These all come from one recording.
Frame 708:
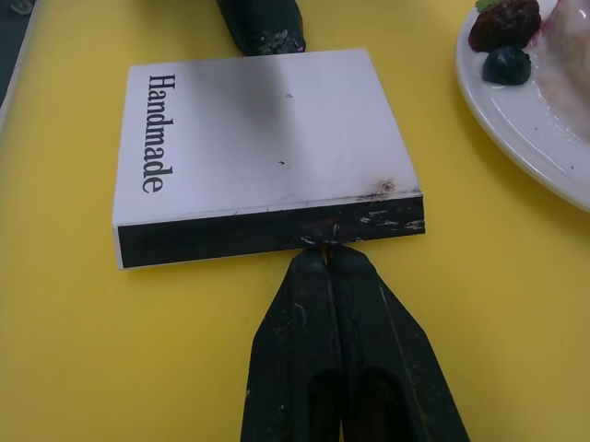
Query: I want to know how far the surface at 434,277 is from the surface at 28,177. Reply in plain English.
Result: 5.2 inches or so.
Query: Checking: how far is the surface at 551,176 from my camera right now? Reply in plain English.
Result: Roughly 4.1 inches from the viewpoint.
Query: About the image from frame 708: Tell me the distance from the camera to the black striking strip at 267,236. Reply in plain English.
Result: The camera is 3.8 inches from the black striking strip at 267,236.
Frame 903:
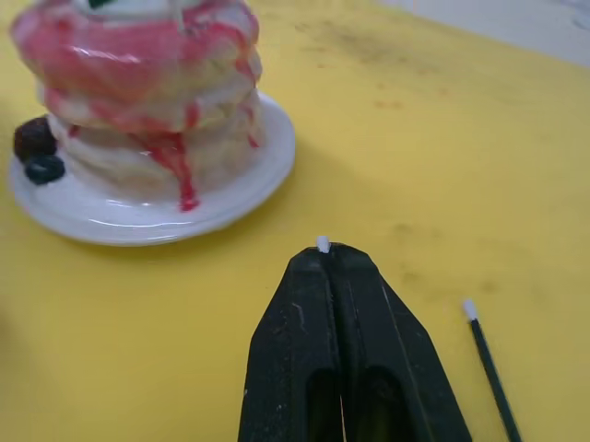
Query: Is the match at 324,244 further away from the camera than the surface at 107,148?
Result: no
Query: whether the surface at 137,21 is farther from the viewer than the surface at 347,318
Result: yes
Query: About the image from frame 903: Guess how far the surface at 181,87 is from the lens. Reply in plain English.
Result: Close to 4.5 inches.
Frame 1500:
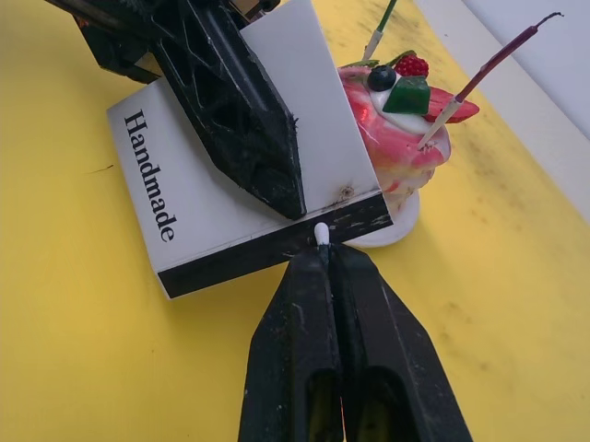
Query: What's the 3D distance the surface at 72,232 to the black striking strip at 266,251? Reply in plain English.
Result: They're about 4.0 inches apart.
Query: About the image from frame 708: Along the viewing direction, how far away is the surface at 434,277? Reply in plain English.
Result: 4.0 inches, roughly.
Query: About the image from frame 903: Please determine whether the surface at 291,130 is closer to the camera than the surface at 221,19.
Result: no
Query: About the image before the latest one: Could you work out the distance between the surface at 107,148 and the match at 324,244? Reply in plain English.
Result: Just about 3.3 inches.
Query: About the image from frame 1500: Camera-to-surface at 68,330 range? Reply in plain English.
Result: Looks like 5.6 inches.
